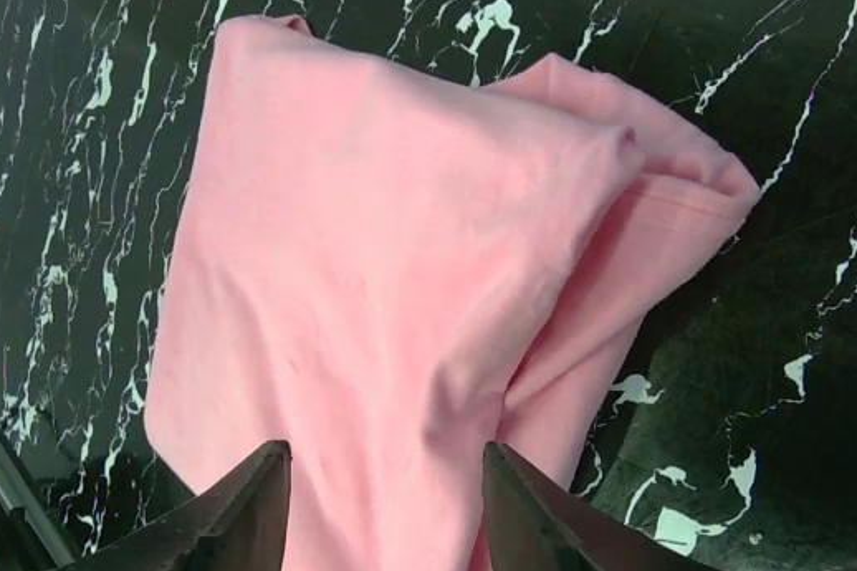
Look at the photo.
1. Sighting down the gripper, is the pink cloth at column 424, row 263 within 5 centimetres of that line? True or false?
true
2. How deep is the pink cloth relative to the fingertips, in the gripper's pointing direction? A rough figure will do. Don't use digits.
ten centimetres
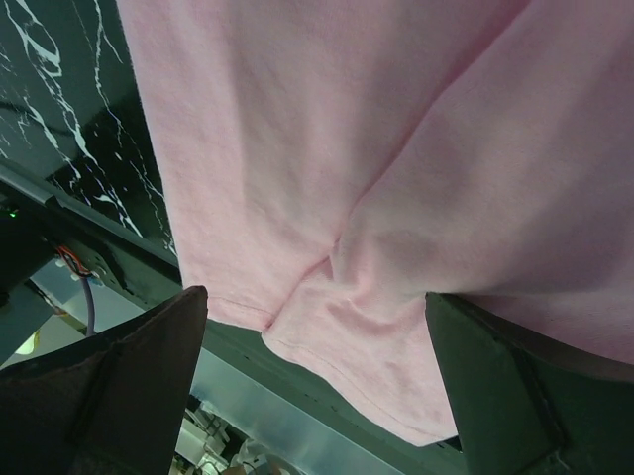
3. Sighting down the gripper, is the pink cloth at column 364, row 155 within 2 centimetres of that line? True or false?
false
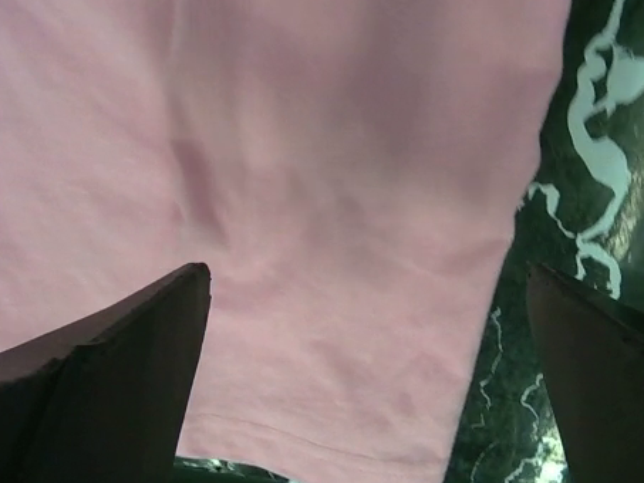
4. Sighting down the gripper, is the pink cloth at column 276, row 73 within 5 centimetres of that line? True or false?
true
